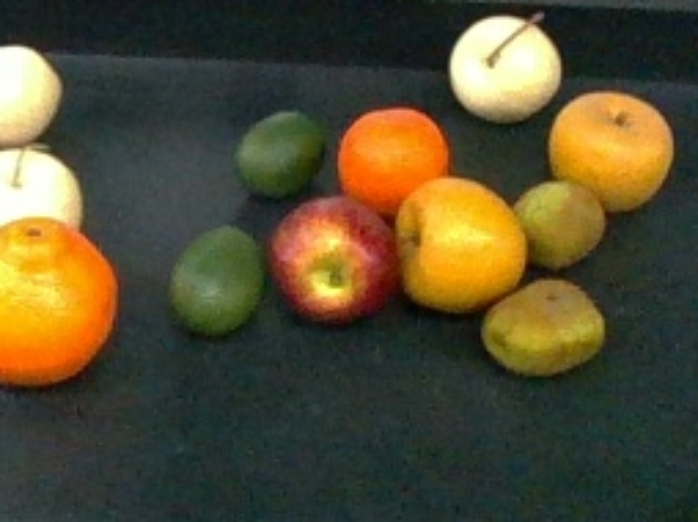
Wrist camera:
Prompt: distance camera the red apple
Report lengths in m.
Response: 0.703 m, roughly.

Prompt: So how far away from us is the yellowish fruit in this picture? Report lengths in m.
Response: Depth: 0.750 m.

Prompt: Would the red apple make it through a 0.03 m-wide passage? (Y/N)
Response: N

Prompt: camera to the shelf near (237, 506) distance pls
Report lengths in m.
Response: Close to 0.599 m.

